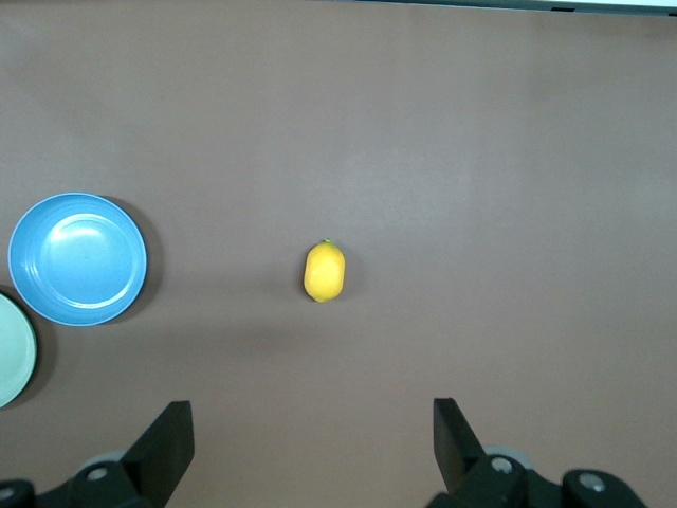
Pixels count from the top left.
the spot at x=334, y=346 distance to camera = 65 cm
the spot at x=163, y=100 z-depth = 61 cm
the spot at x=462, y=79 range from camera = 63 cm
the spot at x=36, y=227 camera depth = 60 cm
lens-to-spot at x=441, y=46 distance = 62 cm
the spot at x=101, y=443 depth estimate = 64 cm
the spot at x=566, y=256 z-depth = 65 cm
